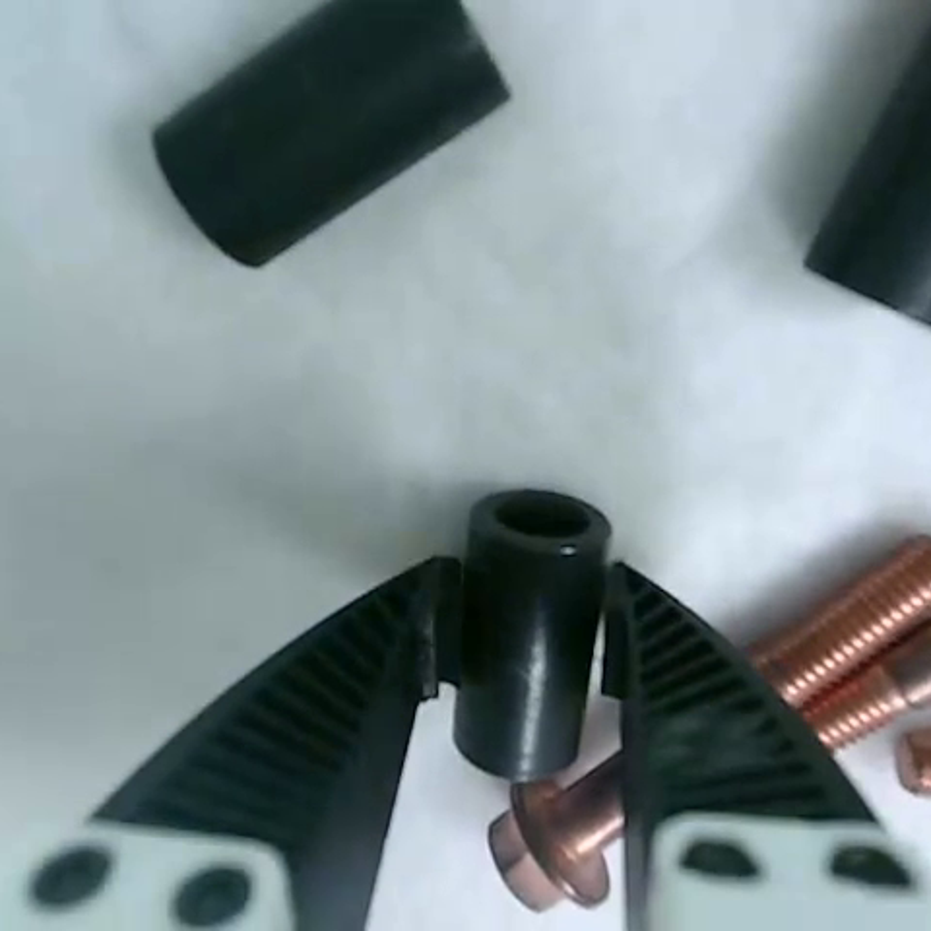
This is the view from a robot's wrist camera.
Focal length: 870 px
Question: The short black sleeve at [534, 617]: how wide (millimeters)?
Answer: ~17 millimeters.

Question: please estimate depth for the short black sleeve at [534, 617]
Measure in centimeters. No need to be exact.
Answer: ~10 centimeters.

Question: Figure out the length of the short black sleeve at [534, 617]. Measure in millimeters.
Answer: ~37 millimeters.

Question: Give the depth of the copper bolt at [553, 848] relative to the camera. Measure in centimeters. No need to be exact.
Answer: ~12 centimeters.

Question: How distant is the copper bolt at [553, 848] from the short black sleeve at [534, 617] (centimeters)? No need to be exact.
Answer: ~4 centimeters.

